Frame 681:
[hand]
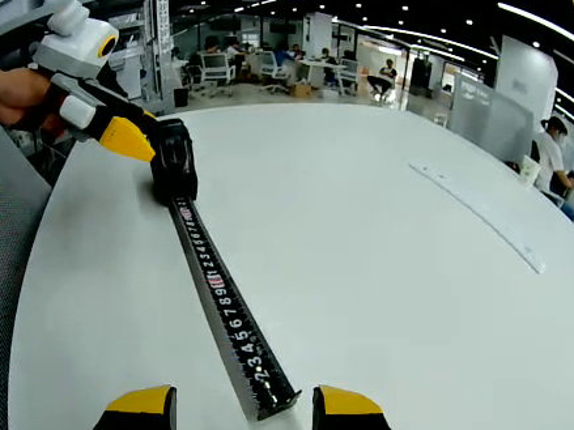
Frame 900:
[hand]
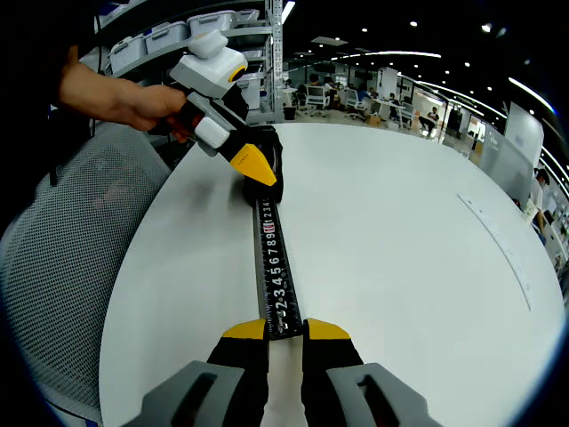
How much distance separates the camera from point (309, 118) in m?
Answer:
3.64
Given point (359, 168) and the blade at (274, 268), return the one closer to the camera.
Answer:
blade at (274, 268)
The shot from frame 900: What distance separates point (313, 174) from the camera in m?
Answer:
0.28
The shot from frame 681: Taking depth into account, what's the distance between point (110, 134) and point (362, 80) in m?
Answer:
5.70
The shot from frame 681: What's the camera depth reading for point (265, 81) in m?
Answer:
4.75
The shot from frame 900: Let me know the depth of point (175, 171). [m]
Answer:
0.33
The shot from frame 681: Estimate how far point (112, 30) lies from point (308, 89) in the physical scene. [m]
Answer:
4.79
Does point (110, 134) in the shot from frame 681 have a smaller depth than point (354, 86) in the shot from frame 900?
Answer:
Yes
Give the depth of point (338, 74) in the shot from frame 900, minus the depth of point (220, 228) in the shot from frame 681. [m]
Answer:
3.69
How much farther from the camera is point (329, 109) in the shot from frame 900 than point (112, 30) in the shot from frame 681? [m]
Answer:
4.04
